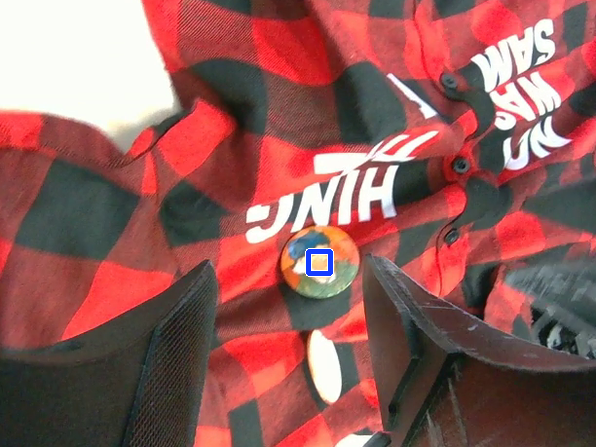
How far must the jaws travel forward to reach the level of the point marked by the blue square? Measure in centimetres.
5 cm
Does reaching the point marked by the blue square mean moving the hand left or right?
right
